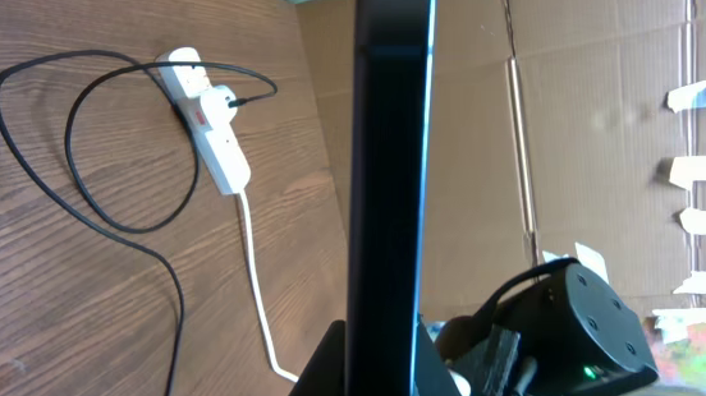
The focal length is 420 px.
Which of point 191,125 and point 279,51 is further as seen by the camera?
point 279,51

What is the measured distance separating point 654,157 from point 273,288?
79.1 centimetres

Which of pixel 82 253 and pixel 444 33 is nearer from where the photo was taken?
pixel 82 253

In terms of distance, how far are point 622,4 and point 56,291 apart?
3.226ft

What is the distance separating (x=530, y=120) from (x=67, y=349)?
85.7 centimetres

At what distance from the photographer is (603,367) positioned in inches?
7.40

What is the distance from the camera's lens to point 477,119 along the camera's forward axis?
35.29 inches

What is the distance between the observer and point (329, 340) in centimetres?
8.3

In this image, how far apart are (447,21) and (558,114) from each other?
30.3 centimetres

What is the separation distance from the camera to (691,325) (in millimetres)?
896

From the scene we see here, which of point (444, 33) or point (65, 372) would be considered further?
point (444, 33)

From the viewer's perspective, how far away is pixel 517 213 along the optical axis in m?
0.930

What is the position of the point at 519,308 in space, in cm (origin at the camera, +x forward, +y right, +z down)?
(21.7, 8.8, 5.8)

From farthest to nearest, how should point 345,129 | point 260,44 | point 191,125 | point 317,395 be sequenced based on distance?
point 345,129 > point 260,44 > point 191,125 > point 317,395

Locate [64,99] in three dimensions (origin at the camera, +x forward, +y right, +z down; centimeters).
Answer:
(40.2, -27.9, -9.6)

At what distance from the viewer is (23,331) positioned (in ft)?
1.133

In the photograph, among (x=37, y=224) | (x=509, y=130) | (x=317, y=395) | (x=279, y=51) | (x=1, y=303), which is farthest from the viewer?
(x=509, y=130)

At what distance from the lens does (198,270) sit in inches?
21.46

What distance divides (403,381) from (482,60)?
0.901 meters

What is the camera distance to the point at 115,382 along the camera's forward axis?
417mm

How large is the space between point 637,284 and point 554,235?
0.674 ft

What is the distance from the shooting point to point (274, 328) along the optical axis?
0.694 meters

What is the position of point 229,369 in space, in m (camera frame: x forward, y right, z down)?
(0.577, -0.170, 0.238)
